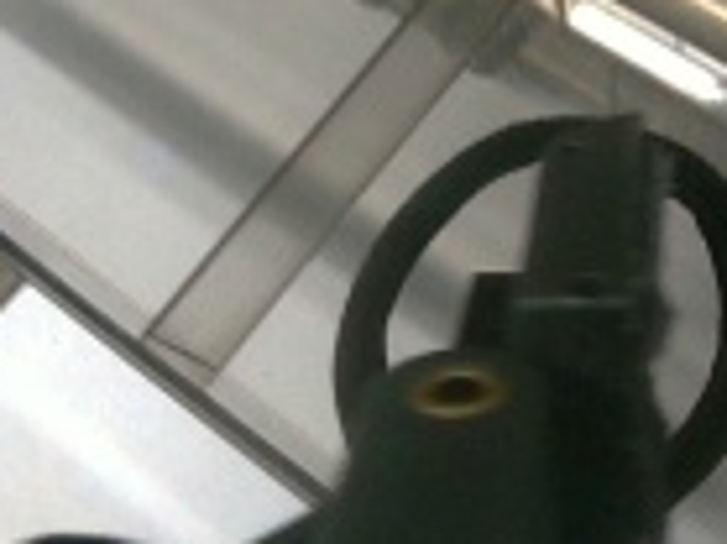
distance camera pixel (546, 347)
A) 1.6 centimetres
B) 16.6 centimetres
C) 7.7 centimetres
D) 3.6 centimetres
C) 7.7 centimetres
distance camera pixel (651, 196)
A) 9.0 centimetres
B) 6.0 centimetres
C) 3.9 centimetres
A) 9.0 centimetres
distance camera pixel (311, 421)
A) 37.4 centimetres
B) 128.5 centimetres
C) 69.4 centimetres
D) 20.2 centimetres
D) 20.2 centimetres
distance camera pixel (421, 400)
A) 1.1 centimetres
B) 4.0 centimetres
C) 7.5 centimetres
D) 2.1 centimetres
C) 7.5 centimetres
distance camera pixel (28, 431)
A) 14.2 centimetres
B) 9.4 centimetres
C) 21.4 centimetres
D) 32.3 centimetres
C) 21.4 centimetres
